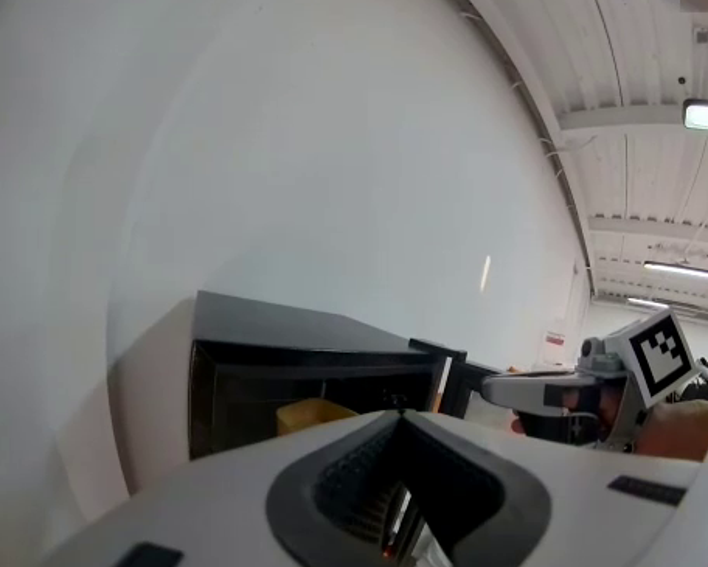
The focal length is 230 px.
(1) Give the depth of point x=530, y=149 relative to the camera. [mm] No need to be exact. Write numbers in words.
Solution: one thousand two hundred seventy-one millimetres
(2) Say the depth of point x=202, y=376. [mm] No need to be exact. Write numbers in words.
Solution: one hundred eighty-one millimetres
(3) Need to know the nearer one: point x=322, y=229 or point x=558, y=393.
Solution: point x=558, y=393
(4) Say the depth of point x=544, y=112. [mm] No need to be exact. Write numbers in words.
Solution: one thousand one hundred twenty-five millimetres
